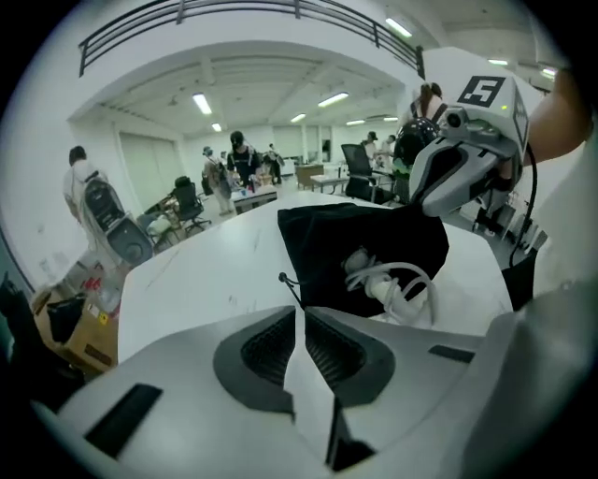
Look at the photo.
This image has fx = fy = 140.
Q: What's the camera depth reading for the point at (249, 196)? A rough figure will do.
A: 1.7 m
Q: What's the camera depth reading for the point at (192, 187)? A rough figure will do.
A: 2.6 m
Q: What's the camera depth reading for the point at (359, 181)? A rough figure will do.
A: 1.5 m
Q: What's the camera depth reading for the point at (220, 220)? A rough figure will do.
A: 2.9 m
